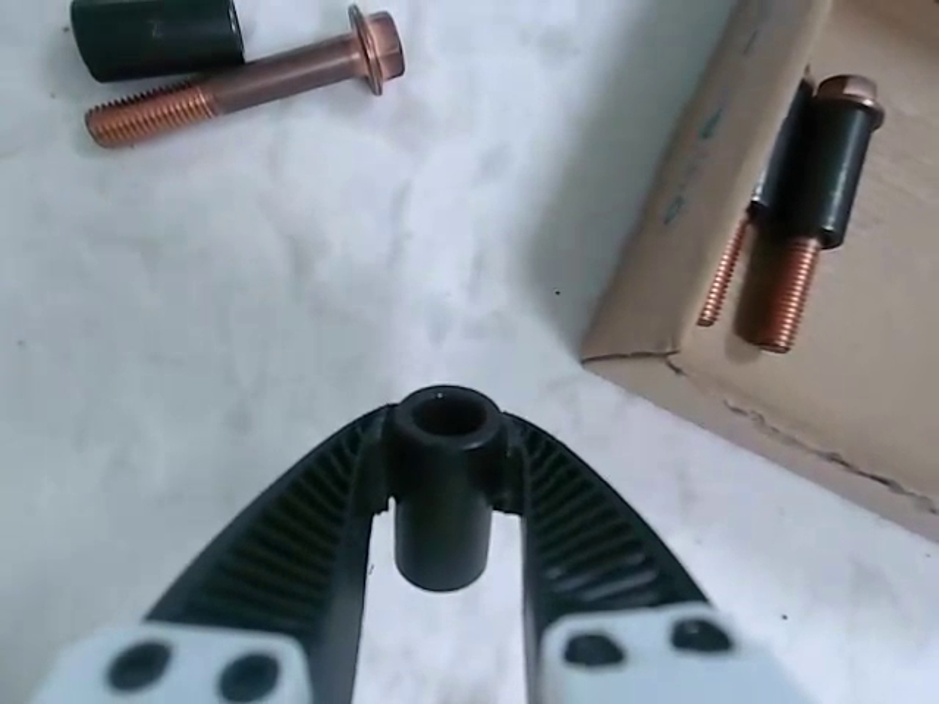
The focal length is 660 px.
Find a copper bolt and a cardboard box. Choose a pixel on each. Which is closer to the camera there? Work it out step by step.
Copper bolt: at (370, 52), depth ≈ 15.1 cm
Cardboard box: at (839, 409), depth ≈ 17.2 cm
Compare the depths: 15.1 < 17.2
Closer to the camera: copper bolt
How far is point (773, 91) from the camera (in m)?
0.129
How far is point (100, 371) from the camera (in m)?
0.150
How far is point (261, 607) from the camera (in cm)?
8.3
